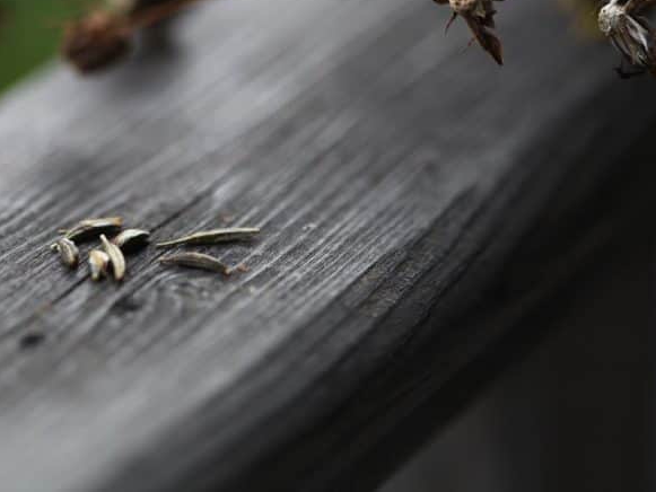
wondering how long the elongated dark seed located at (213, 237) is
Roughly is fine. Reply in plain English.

The overall length of the elongated dark seed located at (213, 237) works out to 0.01 m.

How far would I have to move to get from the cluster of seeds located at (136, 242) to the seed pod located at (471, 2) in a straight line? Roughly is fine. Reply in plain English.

The straight-line distance between the cluster of seeds located at (136, 242) and the seed pod located at (471, 2) is 0.04 m.

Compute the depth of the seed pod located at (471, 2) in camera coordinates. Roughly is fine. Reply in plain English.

Measured from the camera, the seed pod located at (471, 2) is 0.16 m away.

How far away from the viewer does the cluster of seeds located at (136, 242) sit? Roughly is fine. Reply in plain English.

The camera is separated from the cluster of seeds located at (136, 242) by 0.16 m.

